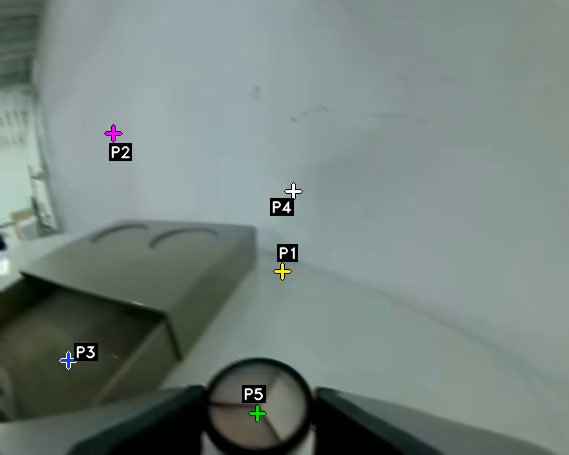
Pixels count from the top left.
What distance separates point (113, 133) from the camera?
60 centimeters.
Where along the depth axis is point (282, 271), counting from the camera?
30 centimeters.
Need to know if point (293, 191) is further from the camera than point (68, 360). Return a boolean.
True
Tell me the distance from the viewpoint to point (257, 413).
8 centimeters.
